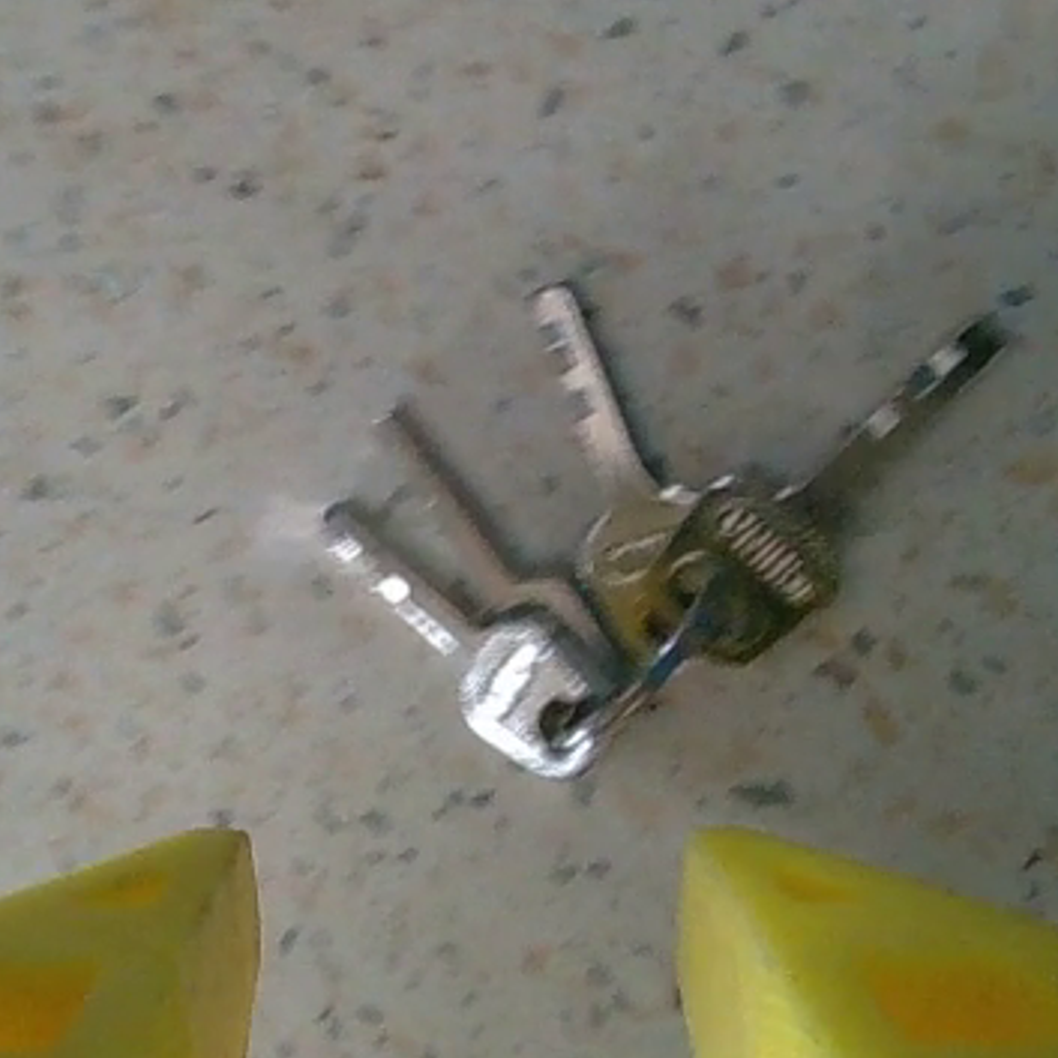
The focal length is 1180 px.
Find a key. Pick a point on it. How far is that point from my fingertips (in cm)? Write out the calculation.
Where the fingertips would meet: at (465, 888), depth ~ 9.3 cm
Key: at (534, 678), depth ~ 11.6 cm
Ahead = object depth - fingertip depth = 11.6 - 9.3 = 2.3 cm
Right of the fingertips ~ 0.7 cm
Down from the fingertips ~ -1.2 cm
Straight-line distance = sqrt(ahead**2 + right**2 + down**2) = sqrt(2.3**2 + 0.7**2 + (-1.2)**2) = 2.7 cm
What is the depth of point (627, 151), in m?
0.102
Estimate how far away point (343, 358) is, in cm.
11.9
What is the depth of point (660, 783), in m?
0.113
